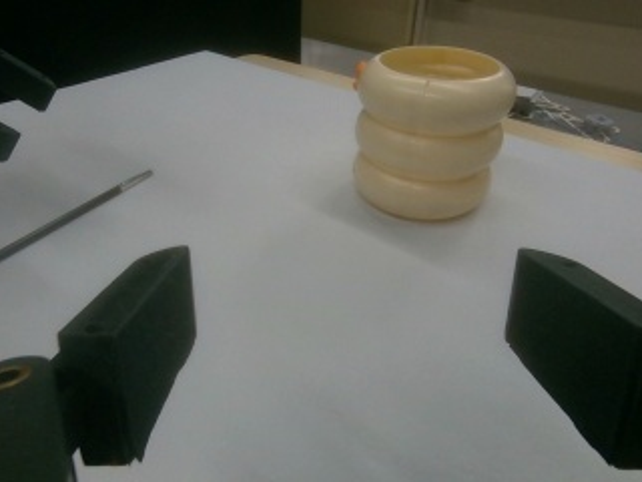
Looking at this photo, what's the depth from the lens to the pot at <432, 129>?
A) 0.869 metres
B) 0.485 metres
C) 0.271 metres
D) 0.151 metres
C
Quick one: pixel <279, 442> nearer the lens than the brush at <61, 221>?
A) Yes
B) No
A
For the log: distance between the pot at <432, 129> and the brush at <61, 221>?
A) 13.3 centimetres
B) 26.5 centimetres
B
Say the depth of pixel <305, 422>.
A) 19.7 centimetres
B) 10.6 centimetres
A
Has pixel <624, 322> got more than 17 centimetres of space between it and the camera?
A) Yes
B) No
B
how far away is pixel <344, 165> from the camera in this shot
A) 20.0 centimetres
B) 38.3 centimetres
B
